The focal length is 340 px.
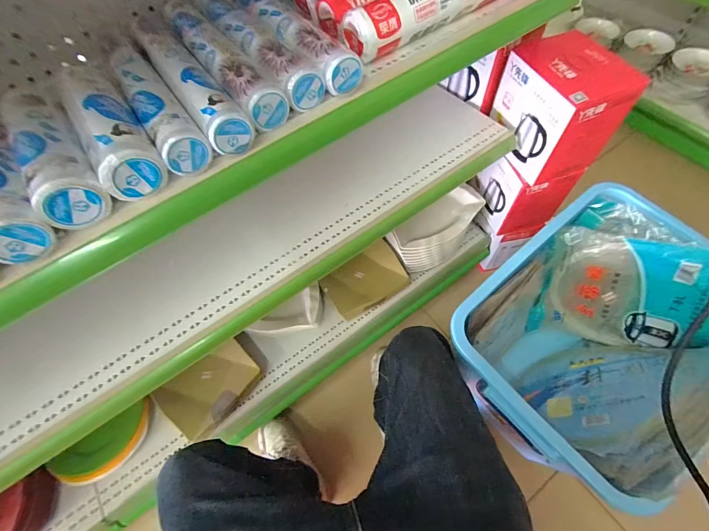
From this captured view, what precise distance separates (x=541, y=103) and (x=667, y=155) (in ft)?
3.860

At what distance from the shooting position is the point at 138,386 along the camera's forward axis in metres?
0.577

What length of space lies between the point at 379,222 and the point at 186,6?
446 millimetres

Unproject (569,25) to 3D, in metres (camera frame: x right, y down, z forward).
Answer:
(0.980, -1.092, 1.552)

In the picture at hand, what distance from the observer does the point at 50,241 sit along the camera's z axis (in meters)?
0.320

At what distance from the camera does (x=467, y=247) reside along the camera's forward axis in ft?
3.432

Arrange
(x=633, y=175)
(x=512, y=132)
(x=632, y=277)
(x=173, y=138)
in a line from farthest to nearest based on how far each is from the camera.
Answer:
(x=633, y=175)
(x=512, y=132)
(x=632, y=277)
(x=173, y=138)

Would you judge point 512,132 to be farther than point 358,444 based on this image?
No

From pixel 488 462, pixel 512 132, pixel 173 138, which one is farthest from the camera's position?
pixel 512 132

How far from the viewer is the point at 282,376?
905 mm

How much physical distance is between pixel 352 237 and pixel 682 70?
154.1 cm

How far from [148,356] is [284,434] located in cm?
48.9

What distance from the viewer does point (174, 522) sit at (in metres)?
0.462

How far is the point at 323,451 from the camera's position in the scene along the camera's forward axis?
0.927 meters

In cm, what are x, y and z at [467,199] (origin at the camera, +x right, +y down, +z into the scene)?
(31.5, -18.3, 94.6)

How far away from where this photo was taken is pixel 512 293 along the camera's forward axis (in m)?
0.651

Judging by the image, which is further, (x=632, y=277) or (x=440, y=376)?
(x=632, y=277)

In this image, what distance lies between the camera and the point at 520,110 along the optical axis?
2.413ft

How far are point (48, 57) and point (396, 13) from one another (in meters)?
0.489

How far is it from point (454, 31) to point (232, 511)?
0.721 metres

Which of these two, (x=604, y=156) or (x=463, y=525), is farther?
(x=604, y=156)

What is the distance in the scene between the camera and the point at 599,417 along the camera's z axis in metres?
0.573

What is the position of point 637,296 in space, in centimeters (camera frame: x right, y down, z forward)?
(55.4, 6.2, 66.3)
